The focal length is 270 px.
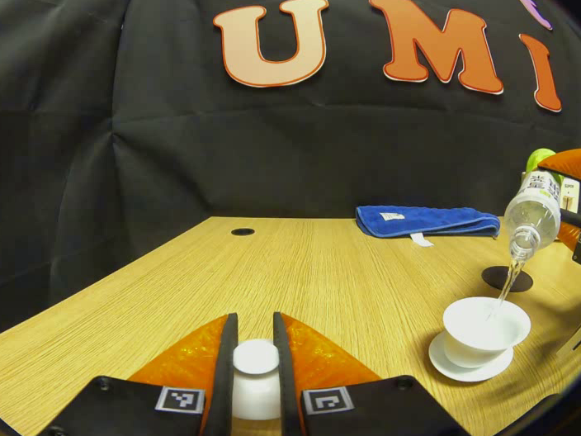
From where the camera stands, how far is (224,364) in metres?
0.090

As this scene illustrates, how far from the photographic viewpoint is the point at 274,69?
59.7cm

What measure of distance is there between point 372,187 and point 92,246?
75.9 centimetres

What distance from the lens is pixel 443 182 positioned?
25.40 inches

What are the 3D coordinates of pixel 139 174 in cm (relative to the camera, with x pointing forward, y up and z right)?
(64.4, 13.7, -42.2)

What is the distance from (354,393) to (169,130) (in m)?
0.754

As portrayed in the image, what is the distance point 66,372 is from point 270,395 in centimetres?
21.9

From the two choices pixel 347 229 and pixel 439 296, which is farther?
pixel 347 229

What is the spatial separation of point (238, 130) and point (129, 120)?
1.037 feet

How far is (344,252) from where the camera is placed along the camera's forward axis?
525mm

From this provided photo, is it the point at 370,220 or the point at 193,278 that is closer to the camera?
the point at 193,278

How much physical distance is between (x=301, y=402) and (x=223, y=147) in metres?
0.711

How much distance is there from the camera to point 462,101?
0.537 m

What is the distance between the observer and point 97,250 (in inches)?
21.47

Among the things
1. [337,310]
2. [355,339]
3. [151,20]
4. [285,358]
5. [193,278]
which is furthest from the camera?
[151,20]

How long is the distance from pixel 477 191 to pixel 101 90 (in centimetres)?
109.9

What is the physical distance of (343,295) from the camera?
357mm

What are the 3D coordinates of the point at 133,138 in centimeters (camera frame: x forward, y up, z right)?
(60.9, 25.2, -43.1)

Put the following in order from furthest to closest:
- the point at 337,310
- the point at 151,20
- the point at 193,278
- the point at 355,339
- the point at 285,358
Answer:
the point at 151,20 > the point at 193,278 > the point at 337,310 > the point at 355,339 > the point at 285,358

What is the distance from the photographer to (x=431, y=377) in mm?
177

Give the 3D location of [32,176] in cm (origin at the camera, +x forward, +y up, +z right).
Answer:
(34.3, 9.3, -52.8)

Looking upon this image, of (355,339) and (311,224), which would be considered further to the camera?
(311,224)

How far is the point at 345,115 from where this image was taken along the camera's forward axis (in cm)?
62.6
